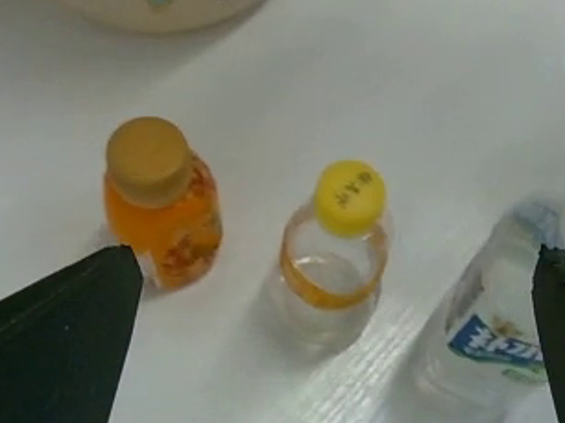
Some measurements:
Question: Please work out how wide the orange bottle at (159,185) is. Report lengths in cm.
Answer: Something like 6.0 cm.

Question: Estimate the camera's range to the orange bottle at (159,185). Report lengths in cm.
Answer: Roughly 34.9 cm.

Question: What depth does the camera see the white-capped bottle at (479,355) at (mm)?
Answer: About 354 mm from the camera.

